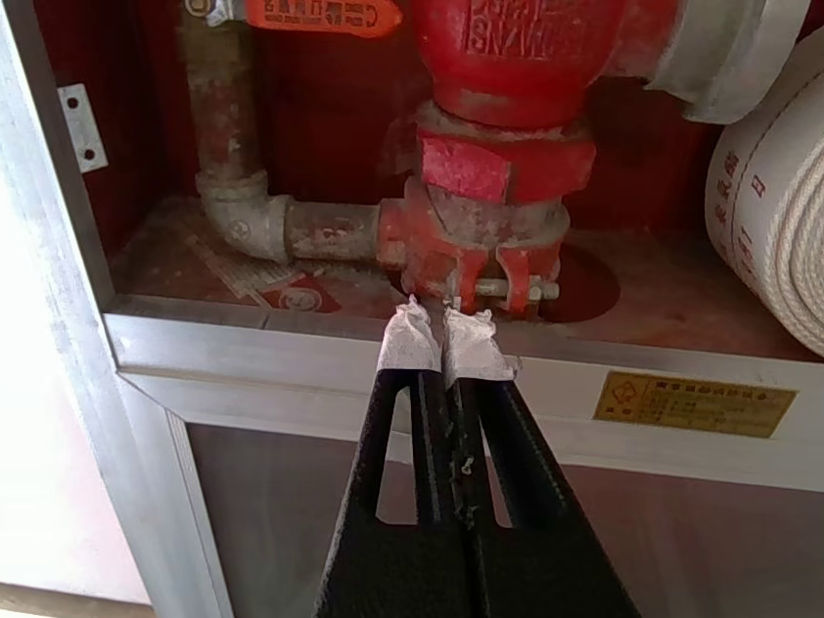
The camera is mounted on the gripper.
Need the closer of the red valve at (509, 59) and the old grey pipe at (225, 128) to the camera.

The red valve.

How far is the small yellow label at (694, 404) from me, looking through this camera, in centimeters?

32.5 centimeters.

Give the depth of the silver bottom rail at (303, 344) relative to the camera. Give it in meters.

0.334 meters.

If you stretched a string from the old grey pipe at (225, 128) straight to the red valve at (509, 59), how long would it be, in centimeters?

15.7 centimeters.

